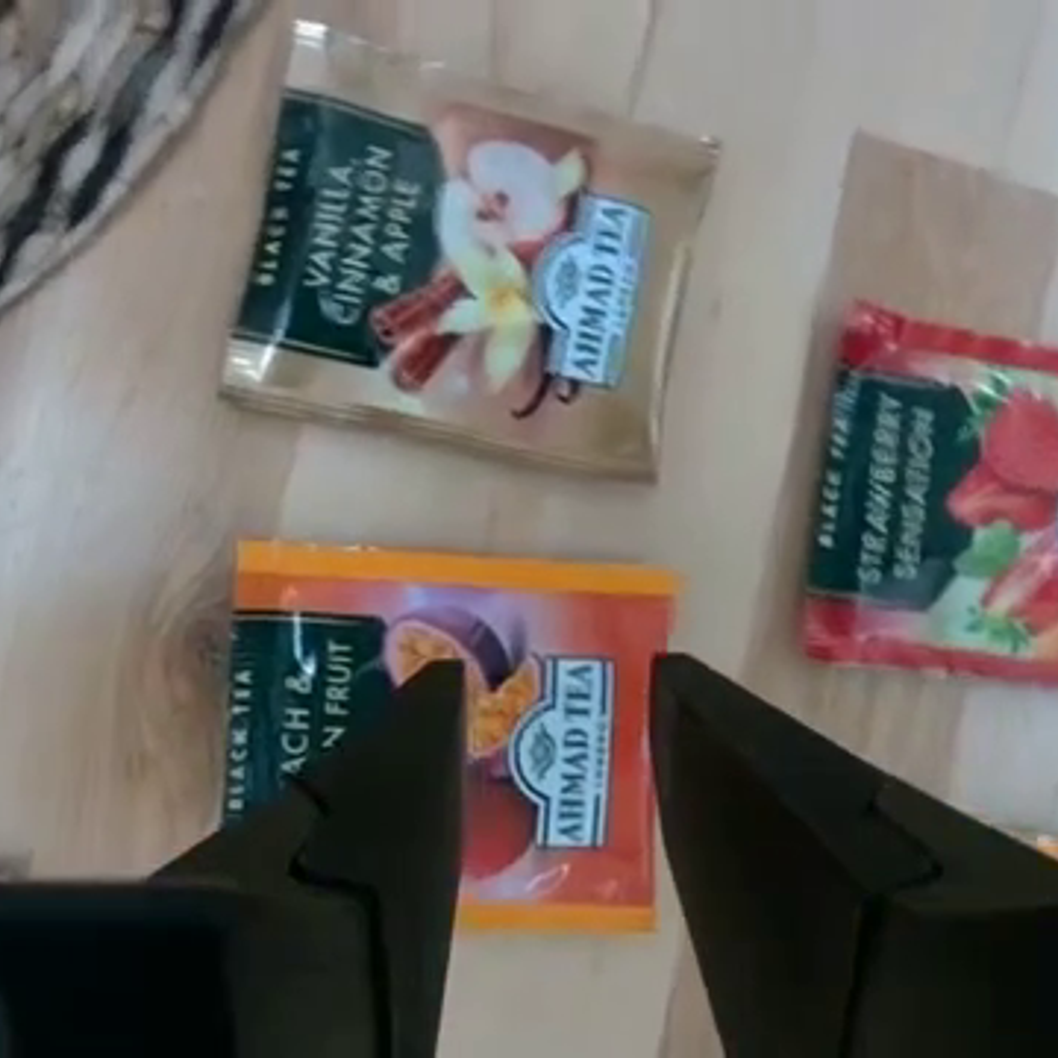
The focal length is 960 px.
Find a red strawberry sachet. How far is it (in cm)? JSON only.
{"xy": [1000, 501], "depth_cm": 17.9}
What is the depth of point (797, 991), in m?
0.069
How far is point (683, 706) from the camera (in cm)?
9.1
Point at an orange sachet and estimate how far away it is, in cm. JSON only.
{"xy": [568, 753], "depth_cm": 16.8}
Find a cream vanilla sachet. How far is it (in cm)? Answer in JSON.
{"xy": [468, 248], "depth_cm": 16.3}
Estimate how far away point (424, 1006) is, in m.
0.079
